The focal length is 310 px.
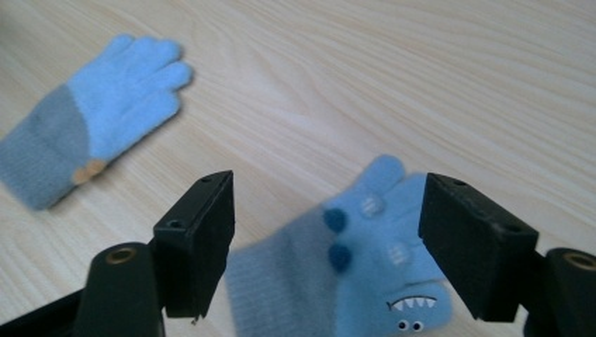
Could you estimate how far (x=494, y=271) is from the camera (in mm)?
65

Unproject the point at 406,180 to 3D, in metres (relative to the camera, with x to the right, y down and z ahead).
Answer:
(0.062, 0.007, 0.173)

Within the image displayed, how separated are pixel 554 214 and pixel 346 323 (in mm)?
128

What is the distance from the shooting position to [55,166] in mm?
181

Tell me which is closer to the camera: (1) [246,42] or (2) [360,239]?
(2) [360,239]

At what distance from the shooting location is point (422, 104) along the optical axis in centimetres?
19.6

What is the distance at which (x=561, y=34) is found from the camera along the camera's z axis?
20.7 cm

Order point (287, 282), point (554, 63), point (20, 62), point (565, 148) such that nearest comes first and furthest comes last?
point (287, 282), point (565, 148), point (554, 63), point (20, 62)

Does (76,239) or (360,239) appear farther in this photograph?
(76,239)

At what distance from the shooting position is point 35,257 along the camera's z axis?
17.7 cm

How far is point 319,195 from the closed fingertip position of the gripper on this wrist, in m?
0.067

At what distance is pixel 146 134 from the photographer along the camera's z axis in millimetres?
196

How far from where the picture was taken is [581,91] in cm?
19.1

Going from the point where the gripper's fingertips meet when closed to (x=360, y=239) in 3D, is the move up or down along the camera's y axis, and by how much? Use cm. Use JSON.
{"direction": "down", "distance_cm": 3.0}

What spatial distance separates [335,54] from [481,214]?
172 mm

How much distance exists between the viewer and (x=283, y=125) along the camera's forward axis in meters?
0.197

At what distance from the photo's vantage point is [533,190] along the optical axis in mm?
171

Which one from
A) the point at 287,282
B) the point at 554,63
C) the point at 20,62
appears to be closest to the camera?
the point at 287,282

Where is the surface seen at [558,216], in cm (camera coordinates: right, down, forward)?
(14.2, 2.7, 16.5)

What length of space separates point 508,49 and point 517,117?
0.053m

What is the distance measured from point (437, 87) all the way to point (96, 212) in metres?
0.229

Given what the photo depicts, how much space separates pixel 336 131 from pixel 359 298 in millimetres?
98

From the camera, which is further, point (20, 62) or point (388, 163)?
point (20, 62)

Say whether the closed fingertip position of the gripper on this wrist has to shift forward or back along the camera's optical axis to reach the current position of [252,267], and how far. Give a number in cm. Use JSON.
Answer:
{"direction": "forward", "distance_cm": 4.2}

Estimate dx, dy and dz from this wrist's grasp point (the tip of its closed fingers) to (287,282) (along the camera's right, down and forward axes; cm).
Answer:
(-1.4, 5.0, 3.7)

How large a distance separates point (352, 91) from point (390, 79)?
2.7 centimetres

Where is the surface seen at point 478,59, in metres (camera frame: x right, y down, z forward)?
(0.122, -0.074, 0.205)
